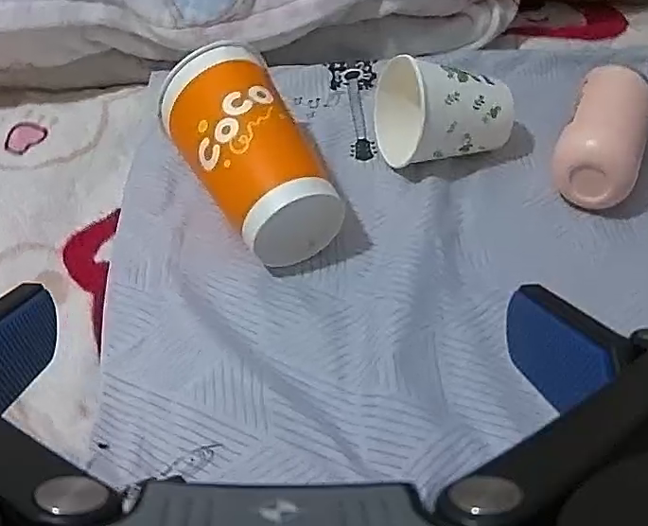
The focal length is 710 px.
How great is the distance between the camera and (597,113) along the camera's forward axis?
1.452 feet

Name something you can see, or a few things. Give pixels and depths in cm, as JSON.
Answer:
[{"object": "blue cloth", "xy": [407, 327], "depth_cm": 39.0}]

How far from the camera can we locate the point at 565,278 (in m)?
0.417

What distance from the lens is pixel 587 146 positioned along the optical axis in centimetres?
42.9

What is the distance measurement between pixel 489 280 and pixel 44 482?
0.375 metres

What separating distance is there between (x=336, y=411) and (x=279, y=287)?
93 mm

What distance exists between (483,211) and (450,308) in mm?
90

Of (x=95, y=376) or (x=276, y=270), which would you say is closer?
(x=95, y=376)

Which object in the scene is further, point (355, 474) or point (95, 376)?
point (95, 376)

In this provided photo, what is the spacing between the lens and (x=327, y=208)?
0.406m

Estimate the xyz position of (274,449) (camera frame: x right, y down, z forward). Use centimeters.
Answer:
(-2.3, 9.2, 33.7)

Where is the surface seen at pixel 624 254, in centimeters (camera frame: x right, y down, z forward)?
(19.5, 0.1, 43.0)

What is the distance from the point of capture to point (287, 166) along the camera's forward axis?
1.309ft

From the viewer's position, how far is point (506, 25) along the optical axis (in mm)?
600

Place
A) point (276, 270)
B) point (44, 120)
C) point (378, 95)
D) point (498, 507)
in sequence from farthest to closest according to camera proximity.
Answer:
point (44, 120)
point (378, 95)
point (276, 270)
point (498, 507)

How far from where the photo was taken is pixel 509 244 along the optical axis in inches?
17.24

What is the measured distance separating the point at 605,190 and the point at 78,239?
13.82 inches

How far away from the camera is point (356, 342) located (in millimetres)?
388
